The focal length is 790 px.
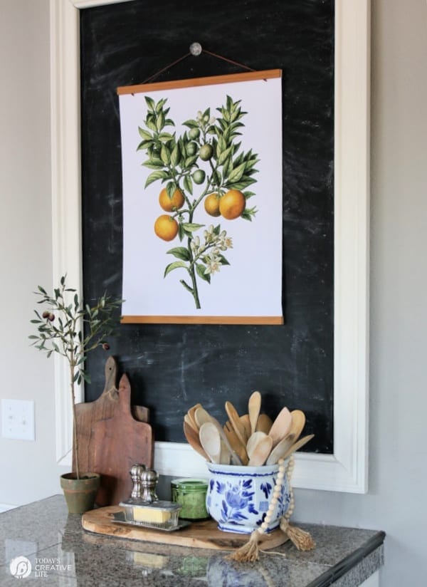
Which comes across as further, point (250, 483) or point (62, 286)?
point (62, 286)

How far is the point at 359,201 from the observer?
159 centimetres

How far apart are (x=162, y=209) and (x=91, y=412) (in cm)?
50

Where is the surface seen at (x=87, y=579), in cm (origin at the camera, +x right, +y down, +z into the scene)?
(-21, 49, 134)

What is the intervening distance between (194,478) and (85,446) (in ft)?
0.92

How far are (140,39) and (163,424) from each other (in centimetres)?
89

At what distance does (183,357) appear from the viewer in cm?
178

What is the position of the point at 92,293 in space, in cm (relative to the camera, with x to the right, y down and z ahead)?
(-29, 0, 188)

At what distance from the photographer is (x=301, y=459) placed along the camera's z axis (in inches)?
64.4

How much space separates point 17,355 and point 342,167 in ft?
3.15

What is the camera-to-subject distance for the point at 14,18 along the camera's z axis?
2.02 m

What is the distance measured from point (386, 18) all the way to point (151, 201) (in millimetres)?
640

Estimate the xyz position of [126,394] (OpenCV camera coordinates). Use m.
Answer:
(-0.20, 0.23, 1.81)

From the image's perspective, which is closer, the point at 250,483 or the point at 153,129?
the point at 250,483

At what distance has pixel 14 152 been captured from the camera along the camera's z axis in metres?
2.02

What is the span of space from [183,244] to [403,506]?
28.5 inches

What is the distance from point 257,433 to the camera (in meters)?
1.55

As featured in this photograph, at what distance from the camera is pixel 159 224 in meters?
1.79

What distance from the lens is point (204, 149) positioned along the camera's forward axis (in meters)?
1.74

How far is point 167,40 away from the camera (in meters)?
1.80

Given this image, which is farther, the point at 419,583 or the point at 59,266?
the point at 59,266
